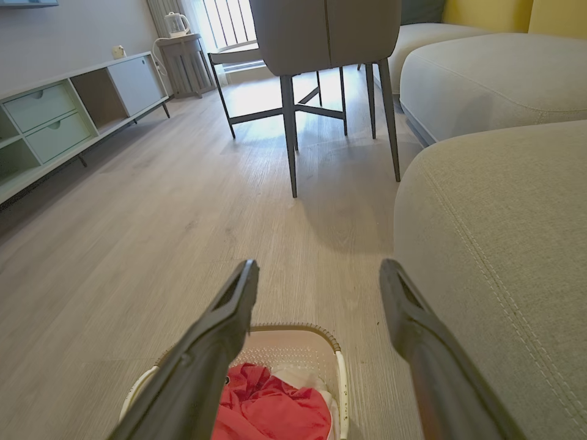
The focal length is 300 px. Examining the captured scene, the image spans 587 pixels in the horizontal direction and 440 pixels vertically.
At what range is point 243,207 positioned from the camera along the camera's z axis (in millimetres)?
1159

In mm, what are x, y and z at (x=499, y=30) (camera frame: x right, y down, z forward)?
(1121, -1039, 1525)

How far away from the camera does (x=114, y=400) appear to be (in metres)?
0.611

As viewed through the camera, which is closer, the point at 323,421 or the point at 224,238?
the point at 323,421

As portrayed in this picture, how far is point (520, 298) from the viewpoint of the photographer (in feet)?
0.811

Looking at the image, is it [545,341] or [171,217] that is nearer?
[545,341]

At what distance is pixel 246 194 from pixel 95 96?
1.529m

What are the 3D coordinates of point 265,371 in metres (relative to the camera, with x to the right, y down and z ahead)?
(-0.047, 0.261, 0.525)

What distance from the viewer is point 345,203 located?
1029mm

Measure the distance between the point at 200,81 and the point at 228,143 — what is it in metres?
1.597

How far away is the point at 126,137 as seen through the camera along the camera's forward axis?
7.906 ft

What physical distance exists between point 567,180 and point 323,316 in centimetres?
51.0

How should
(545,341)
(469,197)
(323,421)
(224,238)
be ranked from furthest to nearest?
(224,238) → (323,421) → (469,197) → (545,341)

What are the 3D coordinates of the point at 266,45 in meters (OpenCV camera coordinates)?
(-0.077, -0.516, 0.888)

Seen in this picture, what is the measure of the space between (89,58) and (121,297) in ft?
7.088

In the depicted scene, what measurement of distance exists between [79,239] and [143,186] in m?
0.404

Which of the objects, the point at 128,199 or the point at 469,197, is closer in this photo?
the point at 469,197

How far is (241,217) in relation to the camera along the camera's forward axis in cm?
110.1

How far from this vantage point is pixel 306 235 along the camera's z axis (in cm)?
93.2

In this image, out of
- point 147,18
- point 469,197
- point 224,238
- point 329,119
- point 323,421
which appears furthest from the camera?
point 147,18

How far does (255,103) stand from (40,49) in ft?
4.466

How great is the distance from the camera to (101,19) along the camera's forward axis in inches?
93.34

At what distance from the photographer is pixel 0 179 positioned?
150.4 cm
